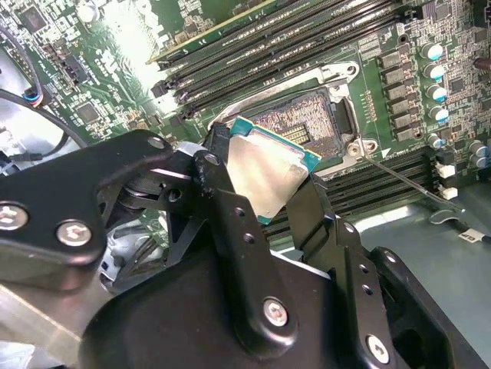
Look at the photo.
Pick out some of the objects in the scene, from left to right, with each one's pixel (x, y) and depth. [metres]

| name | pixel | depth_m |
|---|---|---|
| black memory slot | [197, 61] | 0.183 |
| black memory slot | [276, 41] | 0.177 |
| black memory slot | [323, 45] | 0.177 |
| green motherboard | [401, 78] | 0.182 |
| cylindrical capacitor | [432, 51] | 0.172 |
| cylindrical capacitor | [433, 71] | 0.178 |
| cylindrical capacitor | [435, 92] | 0.184 |
| cylindrical capacitor | [435, 141] | 0.202 |
| cylindrical capacitor | [439, 114] | 0.192 |
| cylindrical capacitor | [476, 147] | 0.206 |
| cylindrical capacitor | [477, 161] | 0.208 |
| cylindrical capacitor | [483, 64] | 0.177 |

